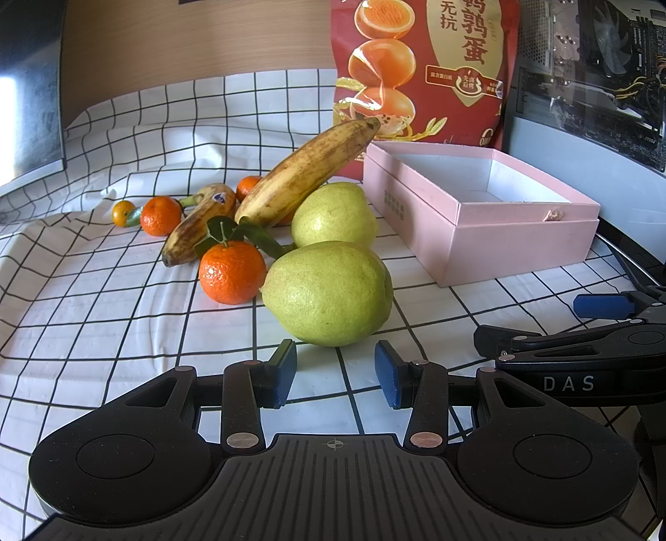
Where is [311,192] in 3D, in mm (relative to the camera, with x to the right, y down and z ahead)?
(-17, -61, 225)

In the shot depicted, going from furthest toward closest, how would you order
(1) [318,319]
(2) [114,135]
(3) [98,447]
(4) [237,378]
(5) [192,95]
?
(5) [192,95], (2) [114,135], (1) [318,319], (4) [237,378], (3) [98,447]

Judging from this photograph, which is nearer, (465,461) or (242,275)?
(465,461)

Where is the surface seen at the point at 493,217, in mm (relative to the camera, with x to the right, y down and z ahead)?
(112, -40, 197)

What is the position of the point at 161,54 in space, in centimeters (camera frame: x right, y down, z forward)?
(-26.0, -33.3, 32.7)

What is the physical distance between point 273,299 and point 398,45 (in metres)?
0.353

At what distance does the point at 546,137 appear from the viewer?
0.326m

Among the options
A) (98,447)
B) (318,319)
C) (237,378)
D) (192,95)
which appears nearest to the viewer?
(98,447)

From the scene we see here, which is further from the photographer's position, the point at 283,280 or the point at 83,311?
the point at 83,311

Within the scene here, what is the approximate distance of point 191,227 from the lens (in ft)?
0.782

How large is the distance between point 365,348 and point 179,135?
375 mm

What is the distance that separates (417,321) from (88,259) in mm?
323

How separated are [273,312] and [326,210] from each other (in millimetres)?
88

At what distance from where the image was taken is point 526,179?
1.064ft

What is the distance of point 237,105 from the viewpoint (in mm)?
402

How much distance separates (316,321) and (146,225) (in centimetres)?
23.1

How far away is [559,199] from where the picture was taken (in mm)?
274

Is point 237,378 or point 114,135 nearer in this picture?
point 237,378

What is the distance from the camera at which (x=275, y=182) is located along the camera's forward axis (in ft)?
0.711

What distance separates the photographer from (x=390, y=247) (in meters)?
0.270

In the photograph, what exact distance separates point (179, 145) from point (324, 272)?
0.348m

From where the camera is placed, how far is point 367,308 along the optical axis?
0.146 metres

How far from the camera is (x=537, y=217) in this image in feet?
0.677
